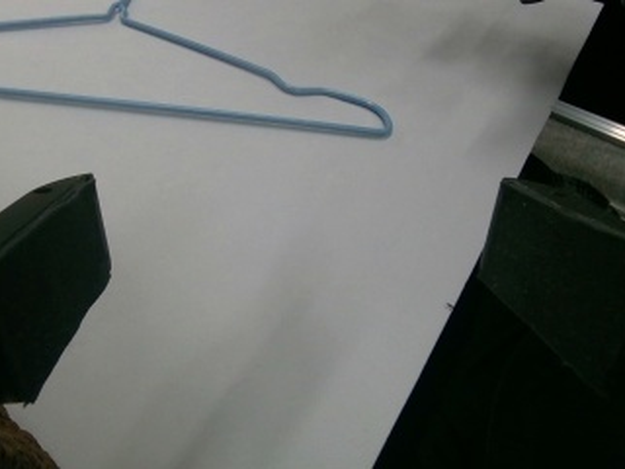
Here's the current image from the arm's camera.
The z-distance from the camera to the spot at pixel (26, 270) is 0.064 m.
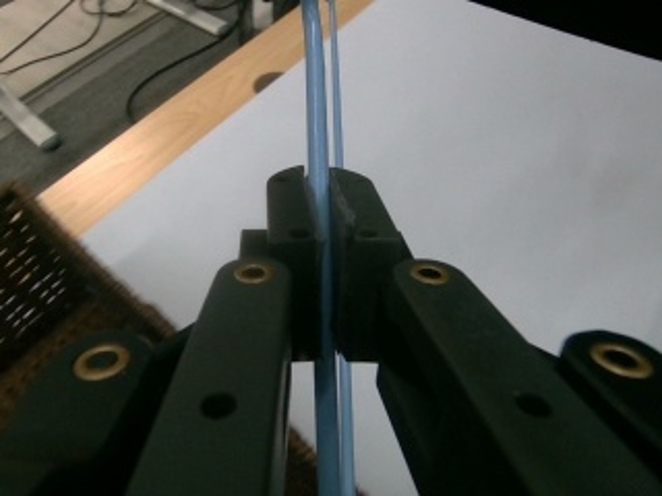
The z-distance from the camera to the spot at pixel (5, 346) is 0.307 m.
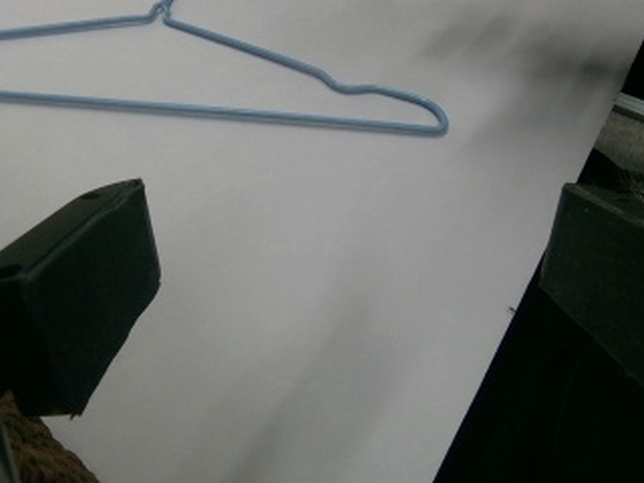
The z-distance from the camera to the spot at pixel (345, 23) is 0.327 m.
